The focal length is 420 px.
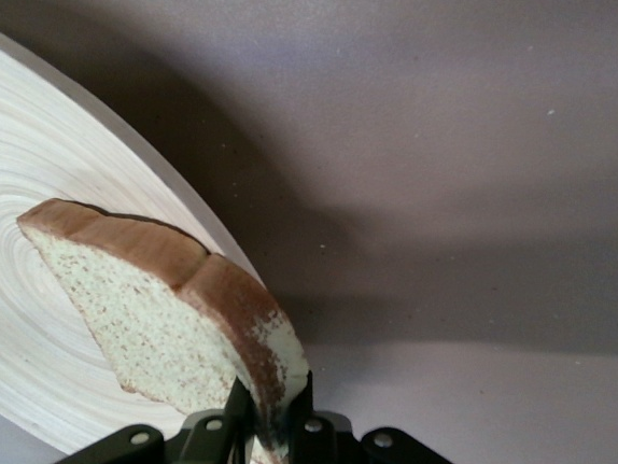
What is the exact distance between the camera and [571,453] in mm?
190

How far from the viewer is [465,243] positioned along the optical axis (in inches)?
5.97

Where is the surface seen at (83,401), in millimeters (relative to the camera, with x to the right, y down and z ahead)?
(-154, 116, 277)

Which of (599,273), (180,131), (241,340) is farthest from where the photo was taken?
(180,131)

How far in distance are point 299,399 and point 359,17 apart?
119 millimetres

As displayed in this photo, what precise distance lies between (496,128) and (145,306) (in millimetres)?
129

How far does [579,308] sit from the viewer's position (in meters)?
0.150

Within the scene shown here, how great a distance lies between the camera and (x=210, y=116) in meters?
0.159

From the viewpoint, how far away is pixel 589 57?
0.365 ft

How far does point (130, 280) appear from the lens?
0.140m

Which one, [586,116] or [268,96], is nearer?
[586,116]

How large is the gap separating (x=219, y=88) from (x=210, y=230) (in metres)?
0.056

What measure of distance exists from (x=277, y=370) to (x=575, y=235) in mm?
106

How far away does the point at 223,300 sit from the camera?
119 mm

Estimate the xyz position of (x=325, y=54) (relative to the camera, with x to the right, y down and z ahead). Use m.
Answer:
(0.005, -0.056, 0.133)

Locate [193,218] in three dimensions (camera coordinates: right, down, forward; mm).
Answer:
(-35, -4, 127)

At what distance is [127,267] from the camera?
0.135m

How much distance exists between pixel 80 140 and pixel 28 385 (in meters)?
0.233

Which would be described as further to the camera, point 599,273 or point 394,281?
point 394,281

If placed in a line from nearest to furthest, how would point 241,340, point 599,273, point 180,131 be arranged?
point 241,340, point 599,273, point 180,131

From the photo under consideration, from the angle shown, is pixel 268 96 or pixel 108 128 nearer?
pixel 108 128

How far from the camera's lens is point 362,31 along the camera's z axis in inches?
4.96

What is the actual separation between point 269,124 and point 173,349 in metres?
0.090
